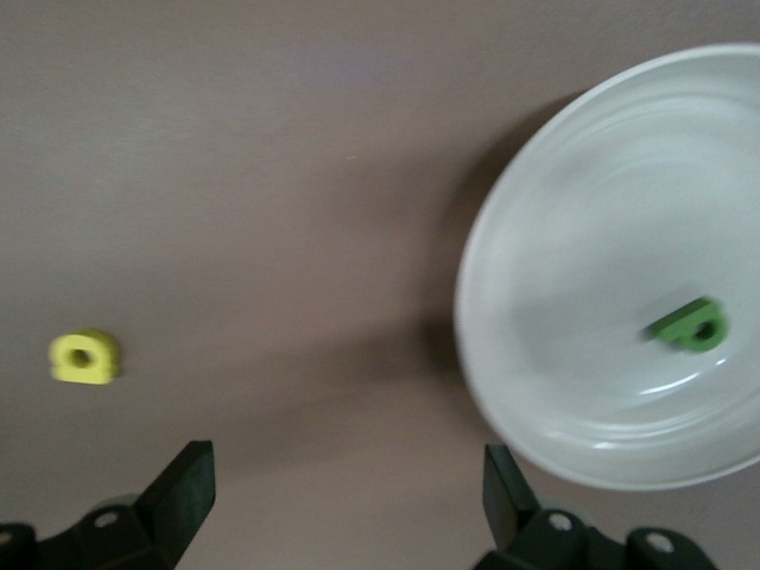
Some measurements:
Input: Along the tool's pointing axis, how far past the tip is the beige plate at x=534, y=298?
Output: Measured along the approach axis, the fingertips are short of the beige plate at x=534, y=298 by 0.055 m.
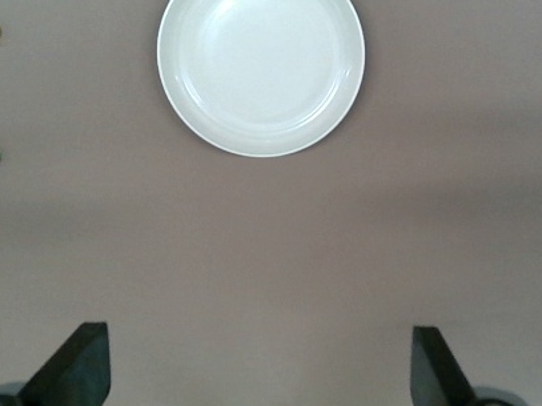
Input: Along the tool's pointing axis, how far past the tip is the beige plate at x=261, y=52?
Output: Measured along the approach axis, the fingertips are short of the beige plate at x=261, y=52 by 0.364 m.
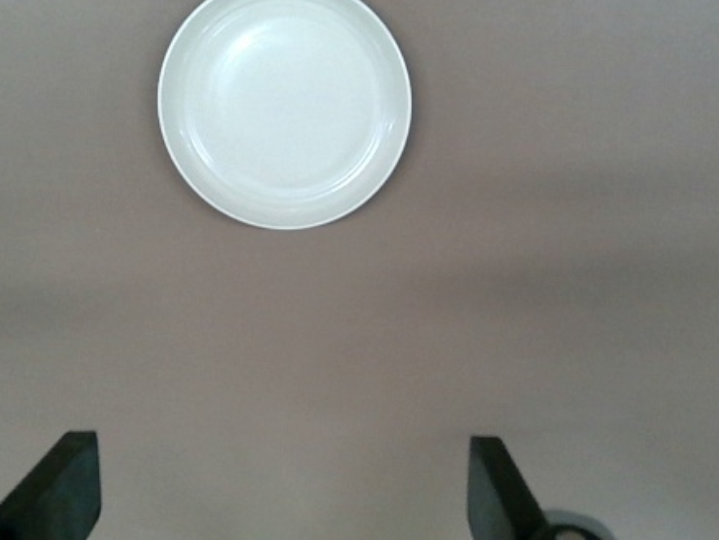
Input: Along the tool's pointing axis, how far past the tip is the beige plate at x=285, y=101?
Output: Measured along the approach axis, the fingertips are short of the beige plate at x=285, y=101 by 0.364 m.
